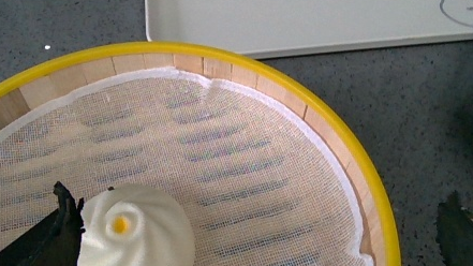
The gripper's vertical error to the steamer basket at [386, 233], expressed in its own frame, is 1.9 inches down.
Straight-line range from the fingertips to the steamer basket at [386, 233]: 3.5 inches.
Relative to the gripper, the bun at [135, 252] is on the left.
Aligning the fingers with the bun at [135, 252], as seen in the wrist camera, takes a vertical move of 2.1 inches down.
